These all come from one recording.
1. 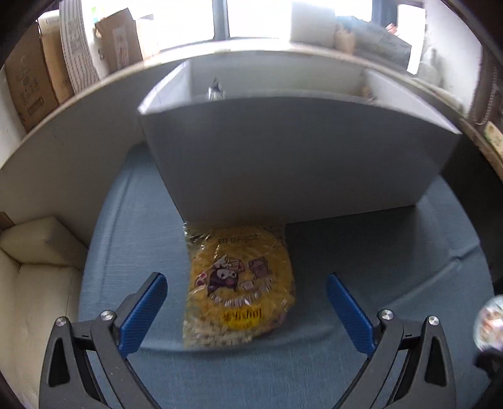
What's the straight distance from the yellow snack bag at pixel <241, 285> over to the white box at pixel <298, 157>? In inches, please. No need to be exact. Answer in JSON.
{"result_in": 4}

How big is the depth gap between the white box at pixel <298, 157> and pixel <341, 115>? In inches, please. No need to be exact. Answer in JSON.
{"result_in": 1}

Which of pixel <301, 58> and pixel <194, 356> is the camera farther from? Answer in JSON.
{"result": "pixel <301, 58>"}

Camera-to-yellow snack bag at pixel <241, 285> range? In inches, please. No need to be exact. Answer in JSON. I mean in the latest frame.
{"result_in": 5}

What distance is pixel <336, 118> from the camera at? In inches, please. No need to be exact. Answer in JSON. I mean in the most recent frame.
{"result_in": 4}

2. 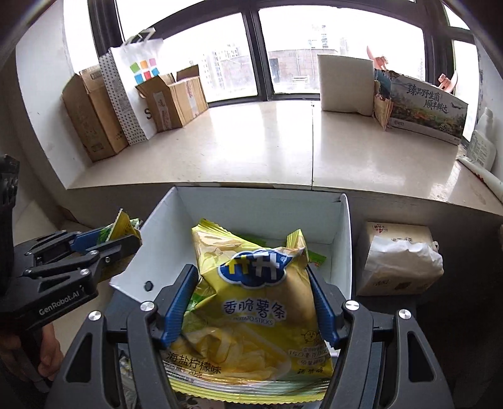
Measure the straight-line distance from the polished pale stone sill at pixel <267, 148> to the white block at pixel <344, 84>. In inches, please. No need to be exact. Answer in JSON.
{"result_in": 13}

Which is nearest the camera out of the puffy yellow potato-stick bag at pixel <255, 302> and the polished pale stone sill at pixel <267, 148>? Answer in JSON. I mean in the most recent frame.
{"result": "puffy yellow potato-stick bag"}

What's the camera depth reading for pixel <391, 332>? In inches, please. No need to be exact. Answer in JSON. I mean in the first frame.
{"result_in": 2}

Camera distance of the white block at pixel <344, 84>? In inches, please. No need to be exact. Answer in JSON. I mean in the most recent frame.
{"result_in": 15}

